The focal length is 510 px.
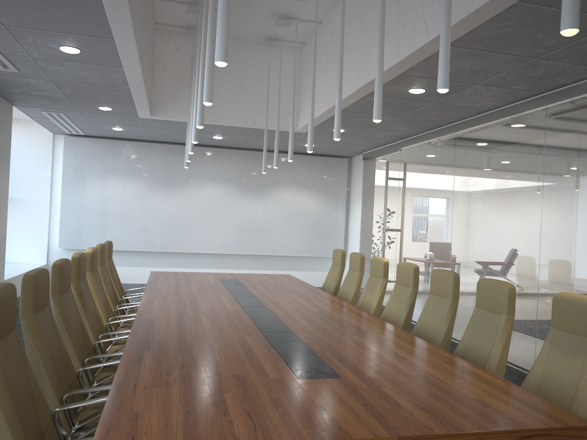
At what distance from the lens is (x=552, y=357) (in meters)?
3.49

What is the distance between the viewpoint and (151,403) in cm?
245

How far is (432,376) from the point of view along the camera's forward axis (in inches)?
122

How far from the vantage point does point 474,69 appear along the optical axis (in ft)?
17.6

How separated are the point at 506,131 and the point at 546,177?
1.05 meters

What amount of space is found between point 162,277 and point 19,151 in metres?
5.97

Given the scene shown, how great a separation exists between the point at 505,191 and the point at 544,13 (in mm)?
3288

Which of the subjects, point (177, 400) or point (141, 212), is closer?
point (177, 400)

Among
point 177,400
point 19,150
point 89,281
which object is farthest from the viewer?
point 19,150

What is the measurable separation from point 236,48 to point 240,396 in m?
7.61

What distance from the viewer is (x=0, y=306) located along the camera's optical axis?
8.16 feet

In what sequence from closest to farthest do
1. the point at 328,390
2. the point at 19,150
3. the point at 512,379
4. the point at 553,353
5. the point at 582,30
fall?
the point at 328,390
the point at 553,353
the point at 582,30
the point at 512,379
the point at 19,150

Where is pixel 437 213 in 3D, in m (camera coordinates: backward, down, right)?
(-8.55, -0.11, 2.42)

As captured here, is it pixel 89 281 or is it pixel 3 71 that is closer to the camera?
pixel 89 281

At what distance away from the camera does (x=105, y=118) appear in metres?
9.15

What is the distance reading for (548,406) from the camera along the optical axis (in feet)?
8.76

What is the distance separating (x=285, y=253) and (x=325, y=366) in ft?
30.1

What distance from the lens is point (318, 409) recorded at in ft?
8.08

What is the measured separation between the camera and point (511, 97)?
6.42m

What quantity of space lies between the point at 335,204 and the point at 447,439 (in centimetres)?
1051

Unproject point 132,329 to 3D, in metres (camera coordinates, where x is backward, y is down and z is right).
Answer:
(-3.98, 0.86, -1.26)

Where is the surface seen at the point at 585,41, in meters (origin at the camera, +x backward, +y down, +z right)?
(-4.45, -1.56, 2.56)

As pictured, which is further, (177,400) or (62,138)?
(62,138)
